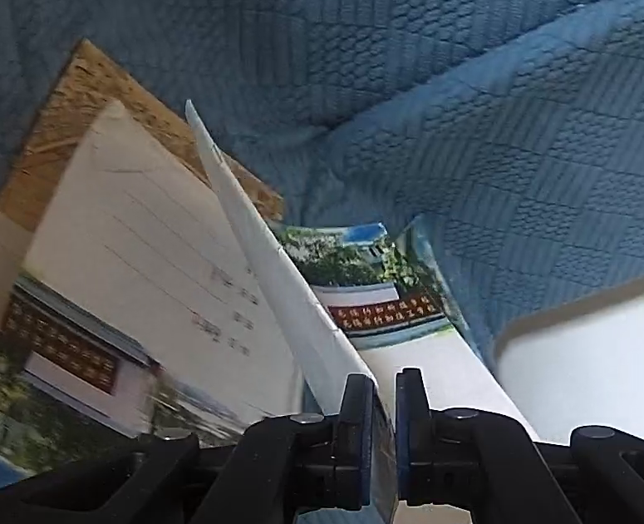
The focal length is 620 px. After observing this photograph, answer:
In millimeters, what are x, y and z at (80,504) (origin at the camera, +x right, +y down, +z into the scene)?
(-35, 34, 79)

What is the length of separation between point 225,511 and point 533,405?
2.542ft

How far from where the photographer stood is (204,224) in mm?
342

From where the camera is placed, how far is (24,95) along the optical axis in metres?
0.301

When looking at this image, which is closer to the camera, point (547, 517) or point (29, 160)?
point (547, 517)

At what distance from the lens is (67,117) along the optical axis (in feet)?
1.047

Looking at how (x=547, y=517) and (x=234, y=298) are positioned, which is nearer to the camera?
(x=547, y=517)

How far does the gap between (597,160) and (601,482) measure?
0.500 metres

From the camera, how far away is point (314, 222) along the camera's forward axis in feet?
1.651

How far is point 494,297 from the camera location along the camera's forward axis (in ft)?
2.308

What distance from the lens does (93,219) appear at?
0.275 metres

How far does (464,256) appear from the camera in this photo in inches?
26.07

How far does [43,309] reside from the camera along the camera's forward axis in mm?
241

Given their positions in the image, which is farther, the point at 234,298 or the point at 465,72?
the point at 465,72

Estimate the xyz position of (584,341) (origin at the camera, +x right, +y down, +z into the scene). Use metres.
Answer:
(0.345, 0.108, 0.762)

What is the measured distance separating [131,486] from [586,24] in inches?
17.35

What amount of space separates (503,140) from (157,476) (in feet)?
1.581

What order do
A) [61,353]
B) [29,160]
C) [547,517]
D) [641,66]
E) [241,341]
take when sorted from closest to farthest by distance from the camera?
[547,517]
[61,353]
[29,160]
[241,341]
[641,66]

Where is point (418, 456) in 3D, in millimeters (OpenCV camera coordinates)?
(16, 33, 102)

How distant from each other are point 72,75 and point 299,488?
0.306 metres

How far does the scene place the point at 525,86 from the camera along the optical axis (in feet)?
1.461

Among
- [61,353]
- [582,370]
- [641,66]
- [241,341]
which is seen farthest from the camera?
[582,370]

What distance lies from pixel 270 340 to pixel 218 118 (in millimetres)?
165
